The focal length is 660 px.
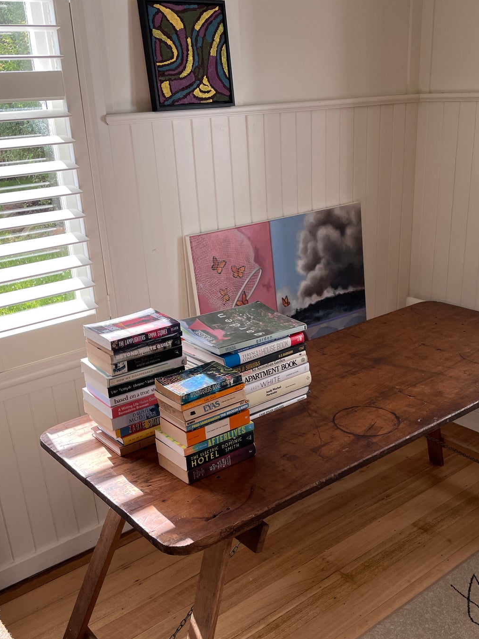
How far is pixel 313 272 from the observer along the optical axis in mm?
2762

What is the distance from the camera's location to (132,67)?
85.0 inches

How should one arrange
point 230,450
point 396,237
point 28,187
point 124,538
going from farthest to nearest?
point 396,237 → point 124,538 → point 28,187 → point 230,450

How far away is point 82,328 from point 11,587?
3.00ft

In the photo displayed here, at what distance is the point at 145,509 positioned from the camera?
1.42 meters

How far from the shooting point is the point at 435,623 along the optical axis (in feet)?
6.43

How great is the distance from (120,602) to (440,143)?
7.49 ft

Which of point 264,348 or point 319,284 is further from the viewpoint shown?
point 319,284

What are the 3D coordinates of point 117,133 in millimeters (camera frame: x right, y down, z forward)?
(-385, -586, 2147)

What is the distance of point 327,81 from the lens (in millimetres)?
2661

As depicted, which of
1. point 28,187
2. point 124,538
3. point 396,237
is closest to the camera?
point 28,187

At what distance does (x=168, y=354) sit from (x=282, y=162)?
1.20 m

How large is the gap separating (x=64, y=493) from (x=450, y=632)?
4.41 ft

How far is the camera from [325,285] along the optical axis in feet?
9.24

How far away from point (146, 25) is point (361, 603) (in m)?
1.95

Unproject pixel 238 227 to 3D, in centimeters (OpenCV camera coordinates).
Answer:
(0, -35, 251)

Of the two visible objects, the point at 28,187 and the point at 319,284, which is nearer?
the point at 28,187

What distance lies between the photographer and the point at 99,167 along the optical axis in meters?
2.12

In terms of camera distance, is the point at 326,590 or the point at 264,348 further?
the point at 326,590

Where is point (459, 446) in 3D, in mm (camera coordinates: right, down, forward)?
(1011, 583, 2950)

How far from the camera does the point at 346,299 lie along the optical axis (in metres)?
2.91

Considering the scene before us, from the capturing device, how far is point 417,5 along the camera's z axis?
2.88 metres

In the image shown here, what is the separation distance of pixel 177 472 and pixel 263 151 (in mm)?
1409
